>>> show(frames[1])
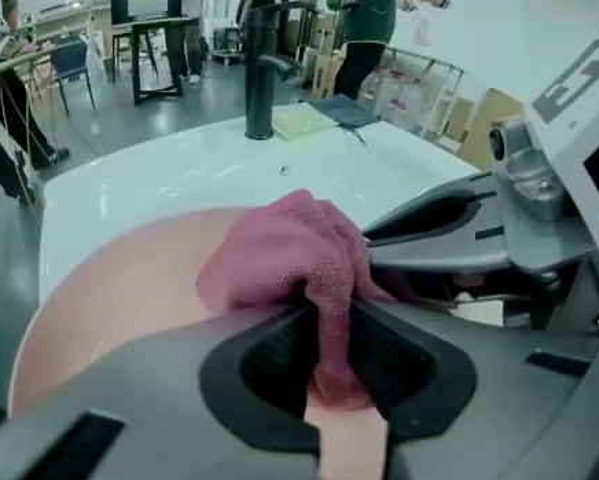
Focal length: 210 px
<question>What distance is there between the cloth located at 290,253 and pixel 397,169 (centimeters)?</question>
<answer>29.8 centimetres</answer>
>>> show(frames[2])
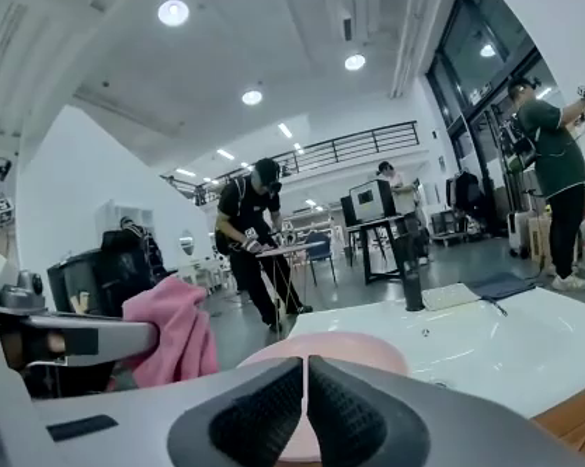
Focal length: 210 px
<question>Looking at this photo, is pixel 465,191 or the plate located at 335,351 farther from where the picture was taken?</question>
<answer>pixel 465,191</answer>
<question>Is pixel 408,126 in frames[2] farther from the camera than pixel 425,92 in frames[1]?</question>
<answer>yes</answer>
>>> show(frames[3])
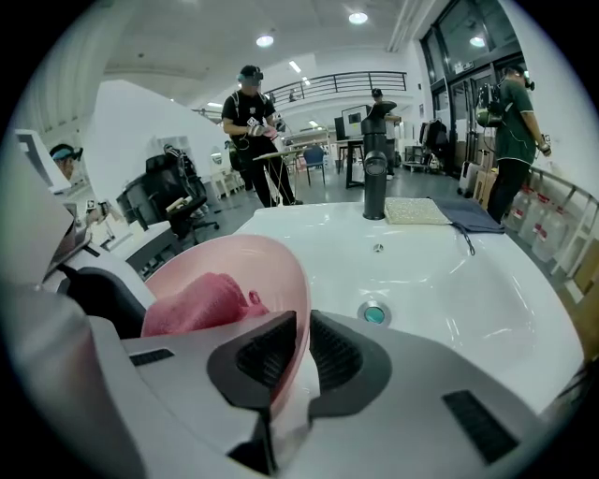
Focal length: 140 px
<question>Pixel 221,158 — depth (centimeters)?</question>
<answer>327.4 centimetres</answer>
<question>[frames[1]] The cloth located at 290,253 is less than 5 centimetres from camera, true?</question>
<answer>no</answer>
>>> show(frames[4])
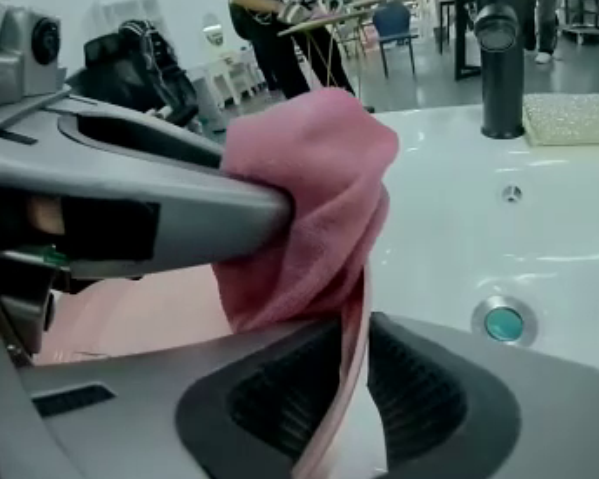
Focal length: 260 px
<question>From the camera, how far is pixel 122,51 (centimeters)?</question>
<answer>156.9 centimetres</answer>
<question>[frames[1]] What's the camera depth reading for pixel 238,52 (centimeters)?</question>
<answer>296.5 centimetres</answer>
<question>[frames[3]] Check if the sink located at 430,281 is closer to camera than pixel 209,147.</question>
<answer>yes</answer>
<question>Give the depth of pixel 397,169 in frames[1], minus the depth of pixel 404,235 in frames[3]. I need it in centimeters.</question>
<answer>9.5 centimetres</answer>
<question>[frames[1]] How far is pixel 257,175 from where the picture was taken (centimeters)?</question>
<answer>27.5 centimetres</answer>
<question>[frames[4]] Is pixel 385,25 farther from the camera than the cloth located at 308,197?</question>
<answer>yes</answer>
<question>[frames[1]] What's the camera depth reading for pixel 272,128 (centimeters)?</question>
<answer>29.9 centimetres</answer>
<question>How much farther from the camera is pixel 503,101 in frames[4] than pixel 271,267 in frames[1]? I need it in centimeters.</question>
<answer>6.8 centimetres</answer>
